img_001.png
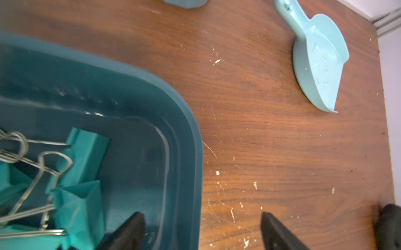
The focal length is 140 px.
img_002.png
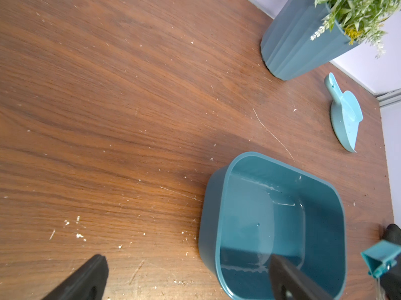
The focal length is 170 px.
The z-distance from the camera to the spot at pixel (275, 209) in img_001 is 8 inches.
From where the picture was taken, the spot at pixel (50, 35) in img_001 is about 5 inches away.
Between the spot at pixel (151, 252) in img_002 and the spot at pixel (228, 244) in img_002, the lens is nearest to the spot at pixel (151, 252) in img_002.
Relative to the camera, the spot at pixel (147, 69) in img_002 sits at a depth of 10 inches.
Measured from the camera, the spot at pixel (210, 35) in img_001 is 7 inches away.
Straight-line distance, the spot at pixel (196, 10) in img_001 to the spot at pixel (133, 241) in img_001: 9 inches.
